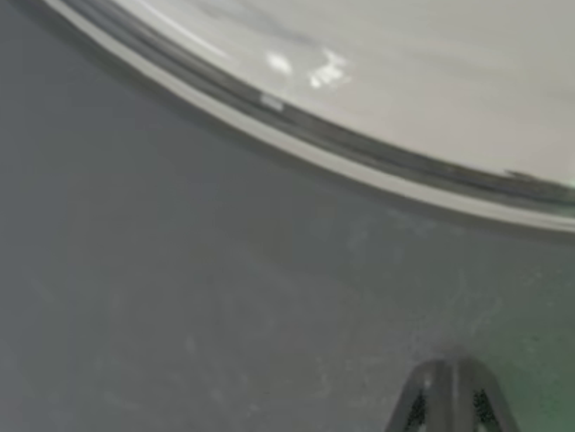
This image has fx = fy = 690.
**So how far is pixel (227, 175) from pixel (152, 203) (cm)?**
1.2 cm

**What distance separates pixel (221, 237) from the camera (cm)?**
10.9 cm

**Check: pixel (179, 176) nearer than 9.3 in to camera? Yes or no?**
yes

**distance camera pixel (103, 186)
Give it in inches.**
4.4 in

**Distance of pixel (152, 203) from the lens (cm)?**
11.0 cm

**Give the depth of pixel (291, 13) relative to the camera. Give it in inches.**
4.7 in

